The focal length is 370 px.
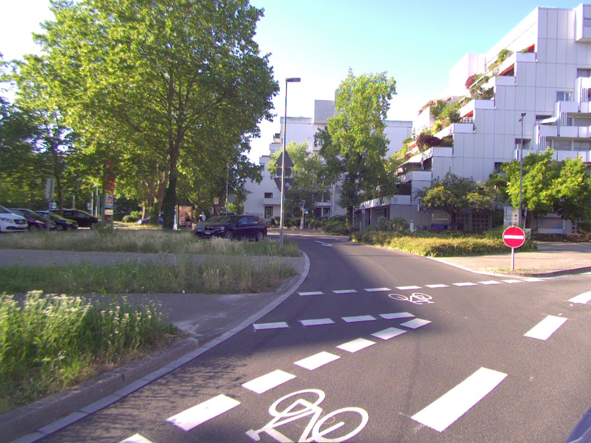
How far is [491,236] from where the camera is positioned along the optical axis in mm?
17720

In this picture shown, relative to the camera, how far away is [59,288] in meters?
6.80

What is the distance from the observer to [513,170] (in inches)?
1399

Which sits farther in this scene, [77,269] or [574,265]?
[574,265]

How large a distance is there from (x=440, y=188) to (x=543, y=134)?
1737 cm

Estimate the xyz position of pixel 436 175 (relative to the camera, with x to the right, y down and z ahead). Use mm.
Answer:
(16223, -5126, 41349)

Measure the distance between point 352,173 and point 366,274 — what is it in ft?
101

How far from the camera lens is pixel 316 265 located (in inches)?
454

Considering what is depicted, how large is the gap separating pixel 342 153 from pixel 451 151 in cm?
1417

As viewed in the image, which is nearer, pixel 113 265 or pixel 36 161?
pixel 113 265

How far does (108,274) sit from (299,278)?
4180 mm

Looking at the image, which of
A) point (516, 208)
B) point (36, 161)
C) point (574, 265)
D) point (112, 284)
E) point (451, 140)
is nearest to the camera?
point (112, 284)

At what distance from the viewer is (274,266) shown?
8.59 m

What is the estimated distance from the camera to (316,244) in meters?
20.0

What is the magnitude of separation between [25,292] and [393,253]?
1251cm

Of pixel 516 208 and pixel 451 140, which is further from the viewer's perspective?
pixel 451 140

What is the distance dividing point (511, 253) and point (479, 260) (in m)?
3.82

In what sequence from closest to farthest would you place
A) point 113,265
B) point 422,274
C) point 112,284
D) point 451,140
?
point 112,284 < point 113,265 < point 422,274 < point 451,140

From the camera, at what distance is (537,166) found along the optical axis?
32.9 metres

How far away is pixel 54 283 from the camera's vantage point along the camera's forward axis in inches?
273

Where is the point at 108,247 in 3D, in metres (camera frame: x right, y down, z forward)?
(-7.07, 0.93, 14.31)

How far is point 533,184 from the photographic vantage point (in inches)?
1275

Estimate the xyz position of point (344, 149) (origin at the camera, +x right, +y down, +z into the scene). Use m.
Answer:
(4.95, -6.91, 36.14)
